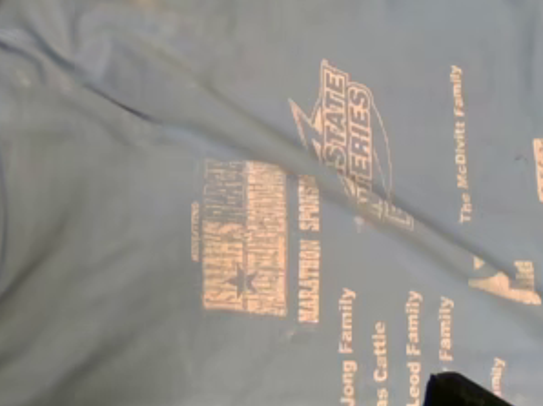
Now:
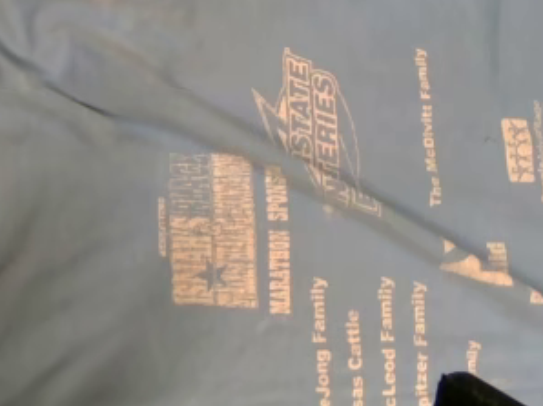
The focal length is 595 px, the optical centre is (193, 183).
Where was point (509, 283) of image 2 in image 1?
[537, 301]
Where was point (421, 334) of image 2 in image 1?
[447, 349]
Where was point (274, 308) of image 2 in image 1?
[302, 317]
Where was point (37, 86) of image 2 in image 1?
[77, 87]
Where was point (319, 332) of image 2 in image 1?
[346, 342]
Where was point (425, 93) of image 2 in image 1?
[459, 110]
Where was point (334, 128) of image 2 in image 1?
[368, 141]
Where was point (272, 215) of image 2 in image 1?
[304, 225]
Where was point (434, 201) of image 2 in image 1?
[464, 217]
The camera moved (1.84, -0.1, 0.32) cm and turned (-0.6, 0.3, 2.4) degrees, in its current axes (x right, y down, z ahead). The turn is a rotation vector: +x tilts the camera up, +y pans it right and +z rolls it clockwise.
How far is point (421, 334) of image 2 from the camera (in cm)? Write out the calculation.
Match in image 1: (447, 349)
Lens distortion: small
Without the rotation = (447, 349) rotated by (0.6, -0.3, -2.4) degrees = (449, 331)
Disparity in x = 449 − 421 = 28 px
Pixels from centre = 449 − 193 = 256 px
Depth = (focal length × move right − pixels from centre × move ahead) ÷ disparity = (595 × 1.84 − 256 × 0.32) ÷ 28 = (1094.8 − 81.92) ÷ 28 = 1012.88 ÷ 28 = 36.2 cm
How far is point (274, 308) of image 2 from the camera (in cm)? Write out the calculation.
Match in image 1: (302, 317)
Lens distortion: small
Without the rotation = (302, 317) rotated by (0.6, -0.3, -2.4) degrees = (304, 306)
Disparity in x = 304 − 274 = 30 px
Pixels from centre = 304 − 193 = 111 px
Depth = (focal length × move right − pixels from centre × move ahead) ÷ disparity = (595 × 1.84 − 111 × 0.32) ÷ 30 = (1094.8 − 35.52) ÷ 30 = 1059.28 ÷ 30 = 35.3 cm
